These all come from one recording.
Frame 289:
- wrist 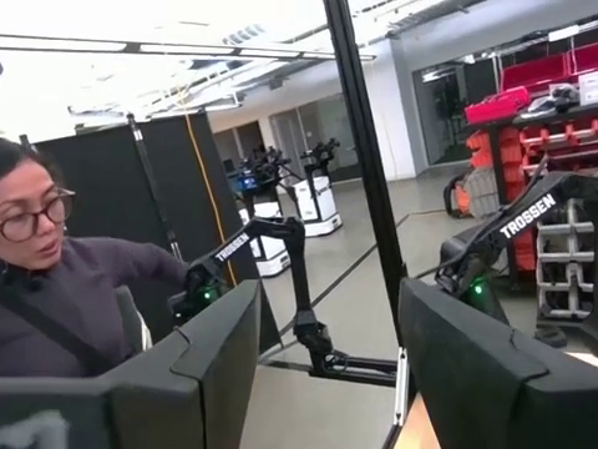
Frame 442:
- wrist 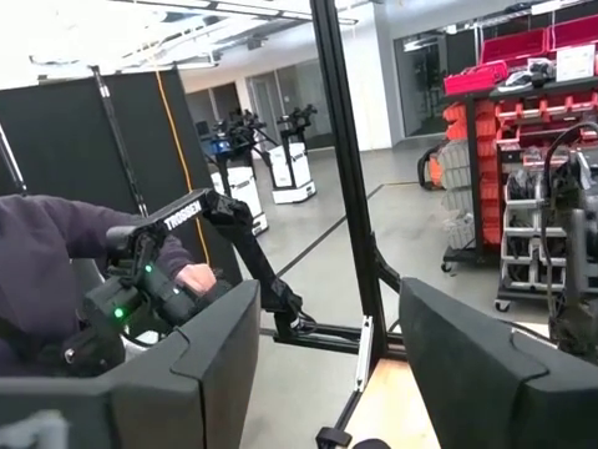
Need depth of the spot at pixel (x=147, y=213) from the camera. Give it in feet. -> From the lens, the spot at pixel (x=147, y=213) is about 7.9 feet away.
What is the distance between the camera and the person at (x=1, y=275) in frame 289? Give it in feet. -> Measured from the camera, the person at (x=1, y=275) in frame 289 is 2.2 feet away.
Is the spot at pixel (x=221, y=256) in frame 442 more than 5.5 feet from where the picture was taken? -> Yes
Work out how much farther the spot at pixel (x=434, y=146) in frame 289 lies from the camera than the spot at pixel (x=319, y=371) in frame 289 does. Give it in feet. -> The range offset of the spot at pixel (x=434, y=146) in frame 289 beyond the spot at pixel (x=319, y=371) in frame 289 is 15.7 feet.
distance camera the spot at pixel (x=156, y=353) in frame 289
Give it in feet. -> From the lens, the spot at pixel (x=156, y=353) in frame 289 is about 0.2 feet away.
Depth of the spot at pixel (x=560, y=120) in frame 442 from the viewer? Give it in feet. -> The camera sees the spot at pixel (x=560, y=120) in frame 442 at a depth of 6.6 feet.
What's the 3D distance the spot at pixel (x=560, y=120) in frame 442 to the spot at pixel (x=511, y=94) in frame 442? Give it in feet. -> A string stretched from the spot at pixel (x=560, y=120) in frame 442 to the spot at pixel (x=511, y=94) in frame 442 would measure 0.9 feet.
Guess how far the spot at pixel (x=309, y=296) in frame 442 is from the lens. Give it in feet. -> The spot at pixel (x=309, y=296) in frame 442 is at a depth of 10.1 feet.
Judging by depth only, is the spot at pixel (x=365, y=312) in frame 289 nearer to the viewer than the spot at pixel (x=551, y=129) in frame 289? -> No
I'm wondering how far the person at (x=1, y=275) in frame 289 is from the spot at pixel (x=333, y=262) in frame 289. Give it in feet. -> The distance of the spot at pixel (x=333, y=262) in frame 289 from the person at (x=1, y=275) in frame 289 is about 13.0 feet.
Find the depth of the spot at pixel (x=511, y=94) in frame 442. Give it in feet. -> Looking through the camera, the spot at pixel (x=511, y=94) in frame 442 is about 6.8 feet away.
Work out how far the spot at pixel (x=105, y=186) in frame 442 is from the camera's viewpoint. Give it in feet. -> Looking through the camera, the spot at pixel (x=105, y=186) in frame 442 is about 7.3 feet away.
